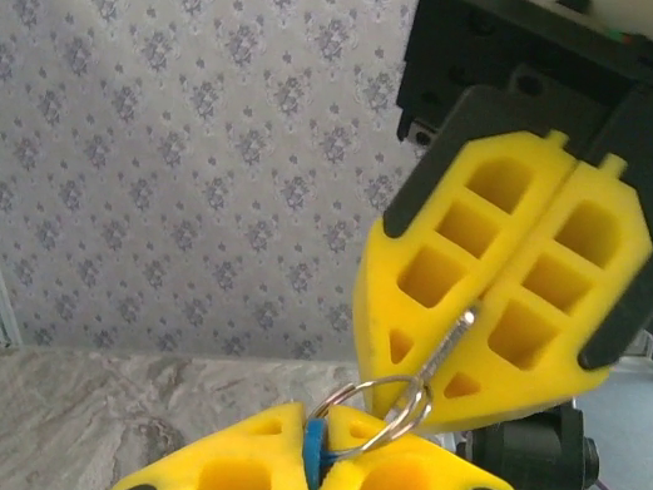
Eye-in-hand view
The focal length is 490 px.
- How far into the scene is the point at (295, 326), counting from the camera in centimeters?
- 76.3cm
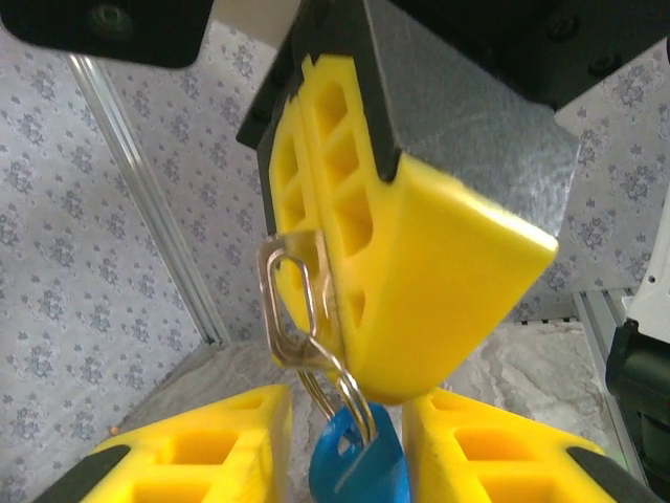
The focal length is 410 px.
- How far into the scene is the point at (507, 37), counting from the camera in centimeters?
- 9.2cm
